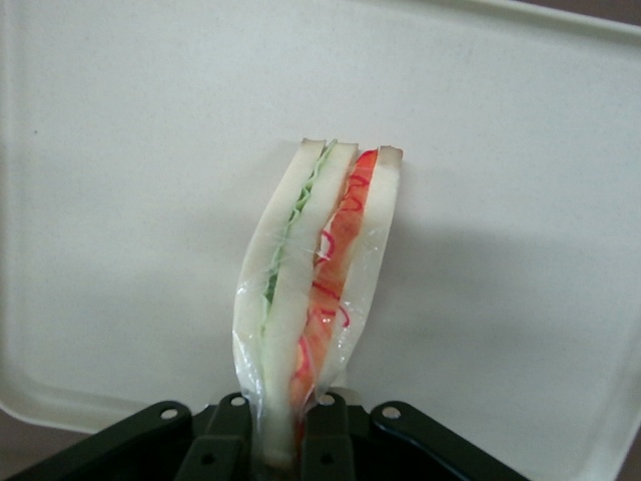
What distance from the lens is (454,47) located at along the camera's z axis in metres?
0.185

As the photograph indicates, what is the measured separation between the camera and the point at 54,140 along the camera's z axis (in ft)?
0.657

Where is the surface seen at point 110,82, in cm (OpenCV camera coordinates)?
(-10.6, -8.1, 19.3)

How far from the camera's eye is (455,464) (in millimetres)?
89

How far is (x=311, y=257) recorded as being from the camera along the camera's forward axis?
13.1cm

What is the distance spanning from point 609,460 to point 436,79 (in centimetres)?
24.8

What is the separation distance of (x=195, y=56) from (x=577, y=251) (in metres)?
0.220

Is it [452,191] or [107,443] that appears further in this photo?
[452,191]

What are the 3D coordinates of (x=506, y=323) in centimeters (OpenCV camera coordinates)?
(10.3, 4.3, 21.7)

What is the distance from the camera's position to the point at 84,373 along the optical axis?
0.233 m

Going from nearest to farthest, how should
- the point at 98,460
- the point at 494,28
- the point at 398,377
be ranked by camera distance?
1. the point at 98,460
2. the point at 494,28
3. the point at 398,377

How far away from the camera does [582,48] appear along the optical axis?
18.3cm

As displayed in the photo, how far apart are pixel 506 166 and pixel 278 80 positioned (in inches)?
4.81

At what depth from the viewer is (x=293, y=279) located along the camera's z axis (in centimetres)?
12.6

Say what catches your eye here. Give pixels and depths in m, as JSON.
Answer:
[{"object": "tray", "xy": [130, 151], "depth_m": 0.201}, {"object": "sandwich", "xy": [299, 302], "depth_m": 0.123}]

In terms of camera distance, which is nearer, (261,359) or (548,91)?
(261,359)

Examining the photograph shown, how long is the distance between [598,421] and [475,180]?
0.166 m

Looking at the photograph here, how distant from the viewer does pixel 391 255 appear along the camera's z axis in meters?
0.210
